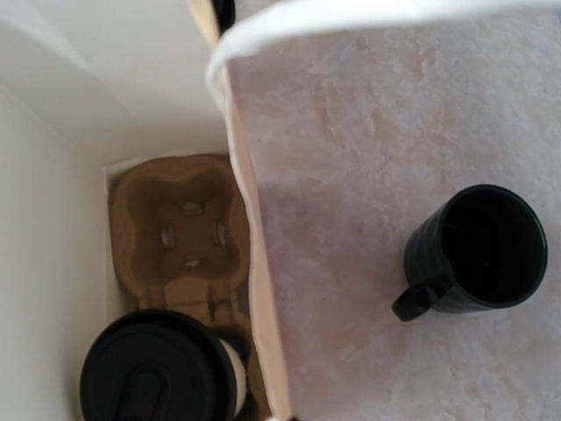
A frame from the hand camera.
Estimate the distance between the camera and the point at (x=510, y=304).
~28.1 cm.
Report the point-to-point distance between the point at (x=391, y=174) and the point at (x=528, y=343).
~19.6 cm.
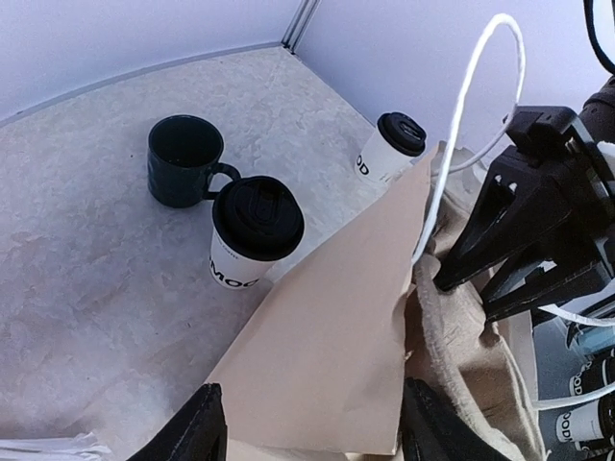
Estimate the distance between the camera and the point at (x=60, y=367).
~25.7 cm.
Report the point-to-point distance between the point at (x=60, y=367) and the point at (x=310, y=130).
~53.3 cm.
